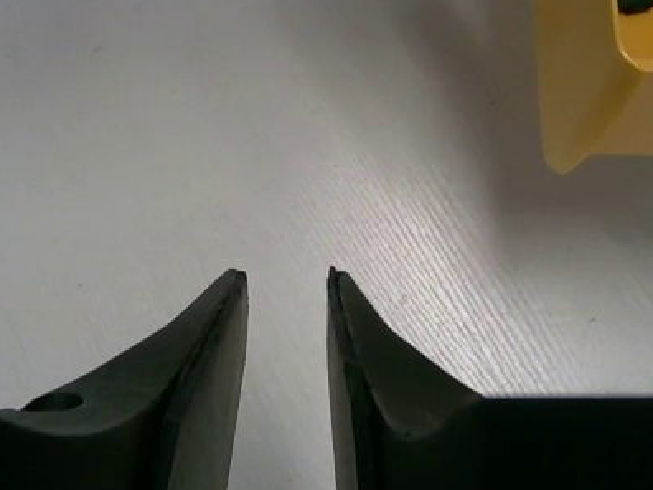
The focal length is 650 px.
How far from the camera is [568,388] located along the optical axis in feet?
1.04

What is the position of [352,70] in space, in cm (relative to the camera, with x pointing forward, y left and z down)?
(36.8, -1.5, -10.1)

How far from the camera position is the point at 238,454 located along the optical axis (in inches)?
12.57

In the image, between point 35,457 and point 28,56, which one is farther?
point 28,56

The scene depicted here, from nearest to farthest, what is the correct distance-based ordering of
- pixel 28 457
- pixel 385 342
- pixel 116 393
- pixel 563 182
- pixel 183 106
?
pixel 28 457 → pixel 116 393 → pixel 385 342 → pixel 563 182 → pixel 183 106

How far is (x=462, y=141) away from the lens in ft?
1.16

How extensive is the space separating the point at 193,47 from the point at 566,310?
25.5cm

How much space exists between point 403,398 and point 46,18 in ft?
1.29

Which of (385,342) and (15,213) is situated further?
(15,213)

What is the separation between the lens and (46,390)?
1.094 feet

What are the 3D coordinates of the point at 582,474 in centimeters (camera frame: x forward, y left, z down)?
(3.2, -1.3, 1.1)

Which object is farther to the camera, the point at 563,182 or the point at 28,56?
the point at 28,56

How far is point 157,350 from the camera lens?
9.7cm

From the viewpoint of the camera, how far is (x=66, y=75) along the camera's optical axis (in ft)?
1.25

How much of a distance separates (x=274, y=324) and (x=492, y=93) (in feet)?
0.57

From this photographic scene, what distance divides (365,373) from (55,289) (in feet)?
0.98

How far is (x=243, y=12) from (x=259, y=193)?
0.12 metres

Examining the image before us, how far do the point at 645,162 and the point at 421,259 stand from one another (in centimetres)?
13.1

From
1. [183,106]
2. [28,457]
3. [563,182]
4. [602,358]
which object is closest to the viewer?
[28,457]

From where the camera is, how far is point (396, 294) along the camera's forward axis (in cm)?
33.5

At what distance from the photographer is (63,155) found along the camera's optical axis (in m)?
0.37

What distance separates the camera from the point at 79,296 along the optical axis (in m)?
0.34

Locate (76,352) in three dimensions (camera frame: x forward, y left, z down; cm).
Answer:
(33.7, 13.1, 5.6)
